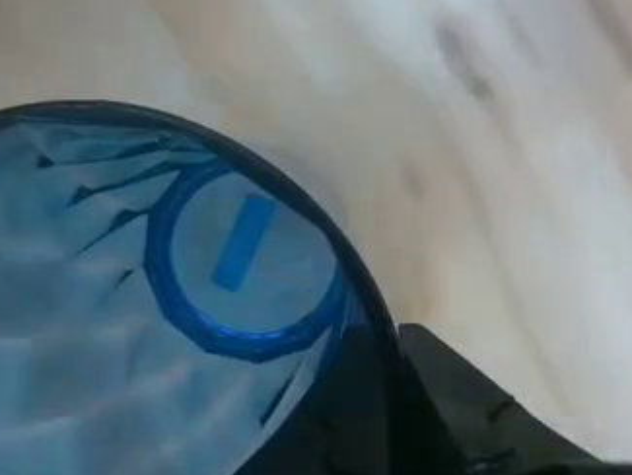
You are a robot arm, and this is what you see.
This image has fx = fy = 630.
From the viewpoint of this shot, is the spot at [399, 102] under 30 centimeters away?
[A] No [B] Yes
B

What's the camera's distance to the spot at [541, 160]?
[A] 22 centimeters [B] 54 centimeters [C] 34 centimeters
A

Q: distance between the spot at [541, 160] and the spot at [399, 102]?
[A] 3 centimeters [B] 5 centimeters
B

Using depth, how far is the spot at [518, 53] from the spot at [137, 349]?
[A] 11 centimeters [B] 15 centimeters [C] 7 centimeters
B

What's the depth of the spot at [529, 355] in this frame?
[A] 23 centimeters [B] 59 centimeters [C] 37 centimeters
A

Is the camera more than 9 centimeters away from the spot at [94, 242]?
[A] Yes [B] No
A

